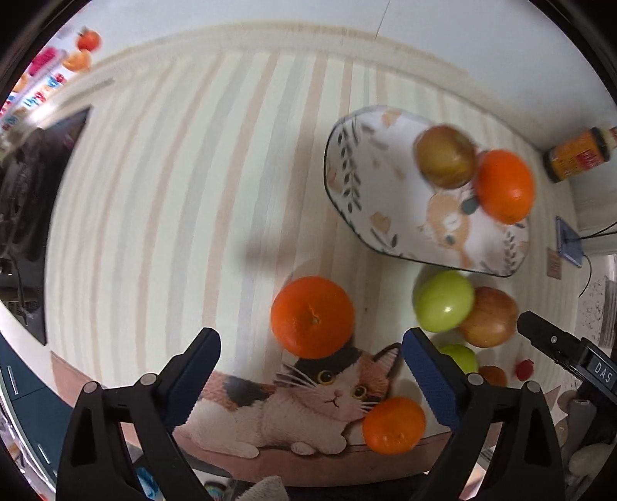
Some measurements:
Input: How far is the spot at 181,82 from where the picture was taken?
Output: ~21.0cm
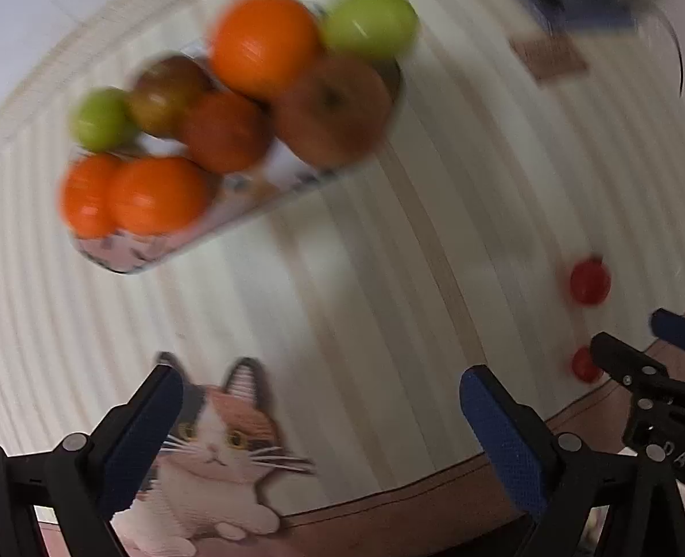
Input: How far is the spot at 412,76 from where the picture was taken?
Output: ~22.7cm
